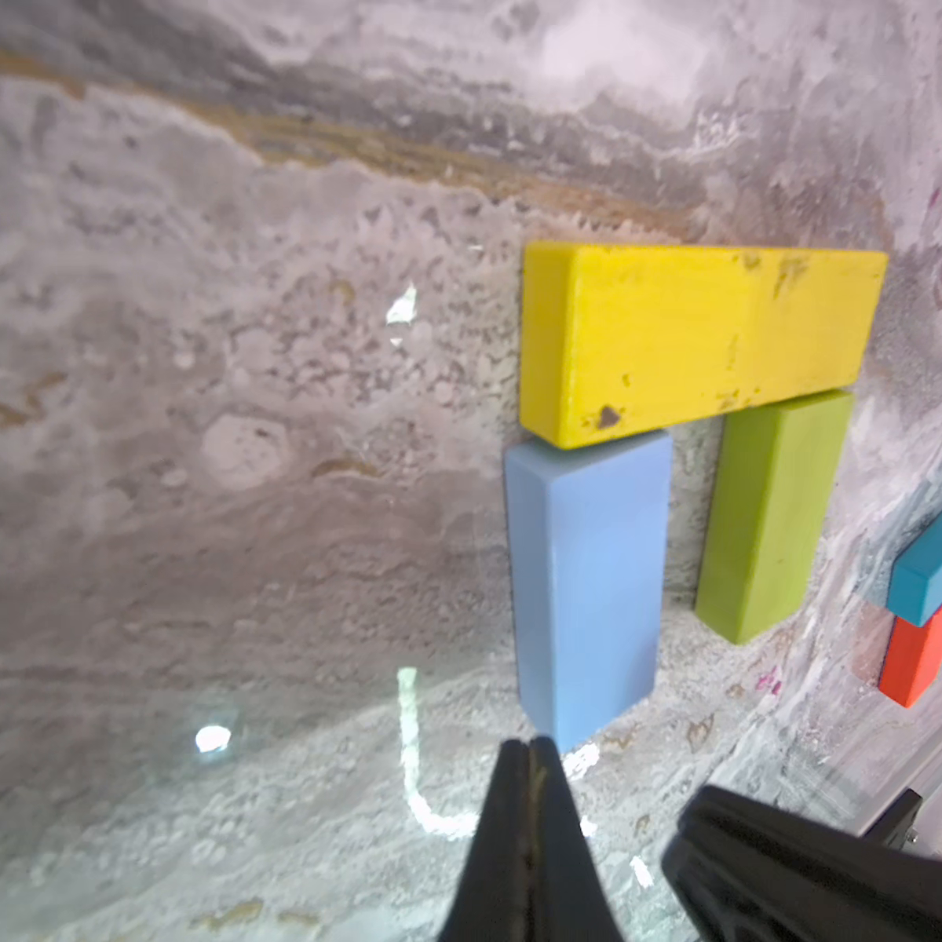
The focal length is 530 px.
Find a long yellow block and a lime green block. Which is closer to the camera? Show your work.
Long yellow block: at (702, 343), depth ≈ 9.4 cm
Lime green block: at (767, 513), depth ≈ 12.5 cm
Depths: 9.4 < 12.5
Closer: long yellow block
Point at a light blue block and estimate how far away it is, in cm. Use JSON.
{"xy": [584, 580], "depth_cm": 9.5}
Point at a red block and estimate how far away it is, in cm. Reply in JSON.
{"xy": [918, 649], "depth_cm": 25.0}
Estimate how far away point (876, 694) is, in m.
0.280
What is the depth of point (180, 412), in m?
0.066
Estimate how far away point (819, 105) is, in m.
0.111
